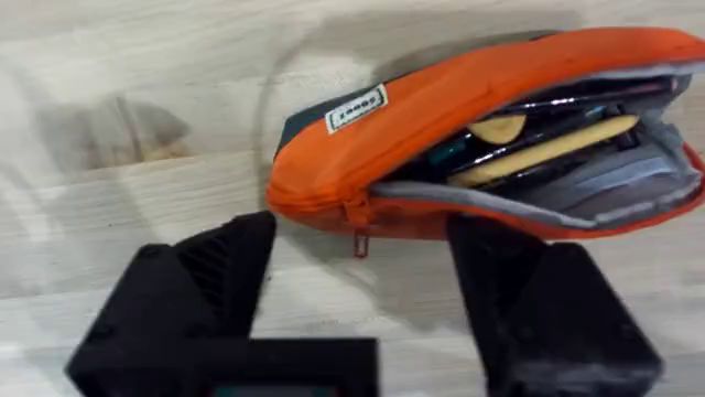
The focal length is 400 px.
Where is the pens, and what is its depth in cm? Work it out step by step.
Pixel: (551, 149)
Edges: (457, 183), (637, 118)
Span in pixels = √((637 − 457)² + (183 − 118)²) = 191 px
Actual span ≈ 10.6 cm
Distance = focal length × actual span ÷ span in pixels = 400 × 10.6 ÷ 191 = 22.2 cm
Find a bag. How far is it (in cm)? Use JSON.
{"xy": [441, 132], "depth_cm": 16.8}
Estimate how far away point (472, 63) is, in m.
0.192
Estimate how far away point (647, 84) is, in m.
0.208
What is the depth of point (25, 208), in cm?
29.5
